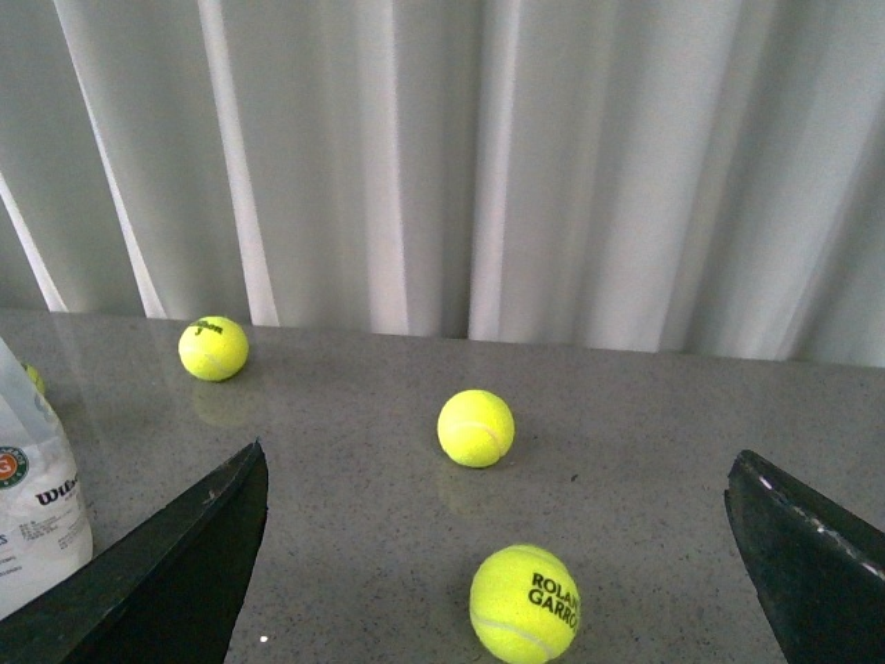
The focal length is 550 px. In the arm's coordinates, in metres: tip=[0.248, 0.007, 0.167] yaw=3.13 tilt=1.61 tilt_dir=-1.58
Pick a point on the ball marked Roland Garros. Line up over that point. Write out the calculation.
Ball marked Roland Garros: at (526, 605)
Going straight down, the gripper lands: below the image
Gap right in the image ≈ 0.035 m
Gap up in the image ≈ 0.128 m
Image right, in the arm's axes = (cos(yaw), sin(yaw)) = (cos(3.13), sin(3.13)) = (-1.000, 0.012)
Image up, in the arm's axes = (-sin(yaw), cos(yaw)) = (-0.012, -1.000)
Move = gap right × image right + gap up × image up = 0.035 × (-1.000, 0.012) + 0.128 × (-0.012, -1.000) = (-0.037, -0.128) m
New position = tip + move = (0.248, 0.007) + (-0.037, -0.128) = (0.211, -0.121) m
Distance to move = √((-0.037)² + (-0.128)²) = 0.133 m
Lined up to begin with (within 0.02 m)? 0.133 ≥ 0.02, so no
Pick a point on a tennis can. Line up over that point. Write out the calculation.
Tennis can: at (36, 506)
Going straight down, the gripper lands: below the image
Gap right in the image ≈ -0.244 m
Gap up in the image ≈ 0.151 m
Image right, in the arm's axes = (cos(yaw), sin(yaw)) = (cos(3.13), sin(3.13)) = (-1.000, 0.012)
Image up, in the arm's axes = (-sin(yaw), cos(yaw)) = (-0.012, -1.000)
Move = gap right × image right + gap up × image up = -0.244 × (-1.000, 0.012) + 0.151 × (-0.012, -1.000) = (0.242, -0.154) m
New position = tip + move = (0.248, 0.007) + (0.242, -0.154) = (0.490, -0.147) m
Distance to move = √(0.242² + (-0.154)²) = 0.287 m
Lined up to begin with (within 0.02 m)? 0.287 ≥ 0.02, so no
